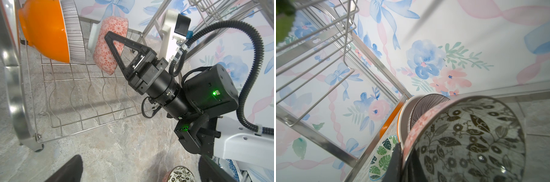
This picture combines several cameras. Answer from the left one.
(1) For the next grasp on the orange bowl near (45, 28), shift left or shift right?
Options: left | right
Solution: left
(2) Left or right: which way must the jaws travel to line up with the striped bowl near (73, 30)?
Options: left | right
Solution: left
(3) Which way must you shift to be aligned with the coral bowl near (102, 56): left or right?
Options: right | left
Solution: left
